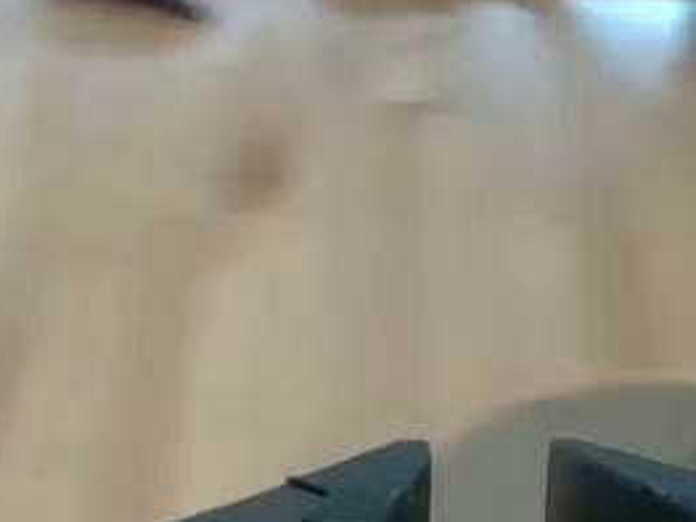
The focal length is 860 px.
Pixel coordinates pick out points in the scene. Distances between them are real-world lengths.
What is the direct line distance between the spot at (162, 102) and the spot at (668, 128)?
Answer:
Roughly 15.2 in in a straight line.
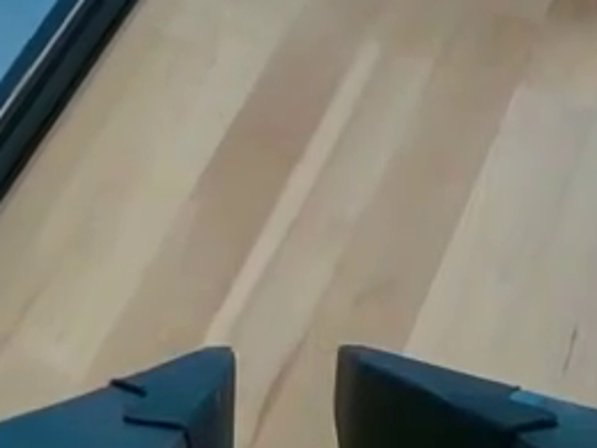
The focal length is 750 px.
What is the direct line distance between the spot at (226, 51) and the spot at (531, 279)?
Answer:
Roughly 8.9 in in a straight line.
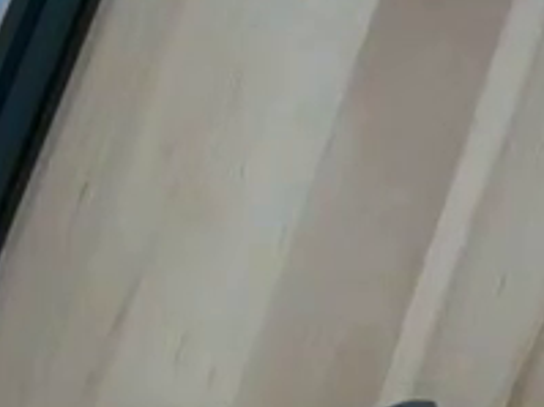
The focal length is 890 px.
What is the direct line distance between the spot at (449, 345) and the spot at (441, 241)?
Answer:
Roughly 1.5 in in a straight line.
